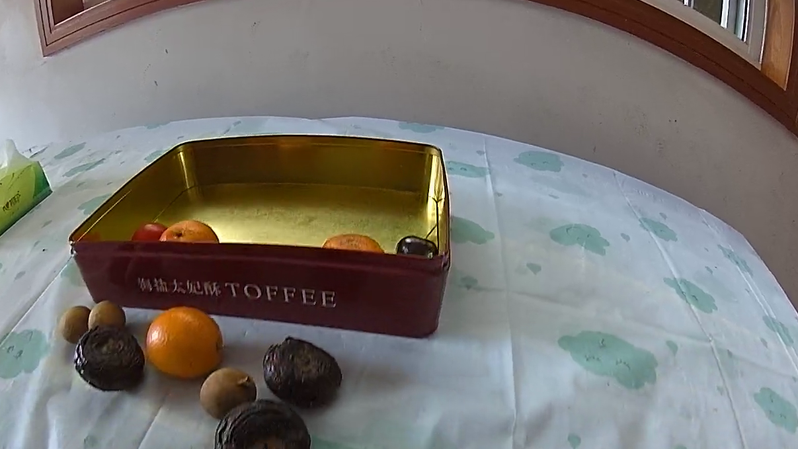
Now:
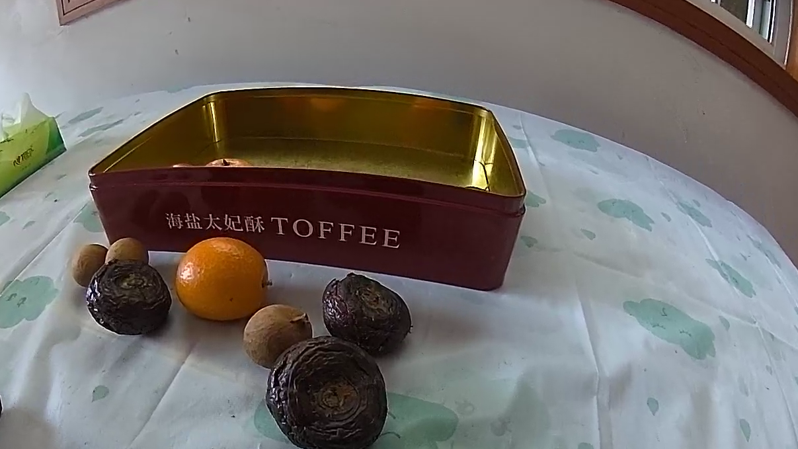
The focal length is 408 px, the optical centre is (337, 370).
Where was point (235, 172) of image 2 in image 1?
[194, 245]
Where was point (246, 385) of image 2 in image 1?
[205, 435]
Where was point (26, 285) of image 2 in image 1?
[21, 339]
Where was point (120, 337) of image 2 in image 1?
[104, 393]
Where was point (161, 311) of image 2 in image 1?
[136, 370]
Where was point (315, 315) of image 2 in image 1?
[257, 375]
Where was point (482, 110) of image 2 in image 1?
[432, 149]
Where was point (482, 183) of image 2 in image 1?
[432, 222]
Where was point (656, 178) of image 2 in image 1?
[620, 195]
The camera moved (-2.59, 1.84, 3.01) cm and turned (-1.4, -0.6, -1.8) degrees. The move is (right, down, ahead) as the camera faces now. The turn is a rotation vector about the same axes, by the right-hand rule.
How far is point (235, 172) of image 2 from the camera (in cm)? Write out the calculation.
Same point in image 1: (194, 245)
Lens distortion: too large to triangulate
Estimated depth ≈ 16.7 cm
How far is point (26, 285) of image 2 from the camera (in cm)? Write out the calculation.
Same point in image 1: (21, 339)
Lens distortion: too large to triangulate
Estimated depth ≈ 19.9 cm
